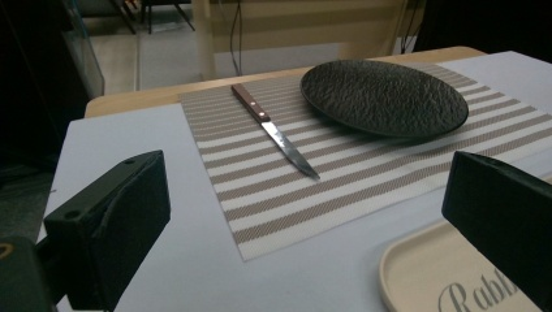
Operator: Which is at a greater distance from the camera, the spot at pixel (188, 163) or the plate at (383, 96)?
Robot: the plate at (383, 96)
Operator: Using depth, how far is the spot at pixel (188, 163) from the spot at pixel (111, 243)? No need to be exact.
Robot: 0.22 m
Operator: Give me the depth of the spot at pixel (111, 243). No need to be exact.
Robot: 0.06 m
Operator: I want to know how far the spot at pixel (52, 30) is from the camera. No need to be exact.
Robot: 1.01 m
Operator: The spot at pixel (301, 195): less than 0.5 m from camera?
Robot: yes
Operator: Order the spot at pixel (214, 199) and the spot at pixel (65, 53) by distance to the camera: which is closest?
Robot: the spot at pixel (214, 199)
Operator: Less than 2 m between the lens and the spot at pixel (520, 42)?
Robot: yes
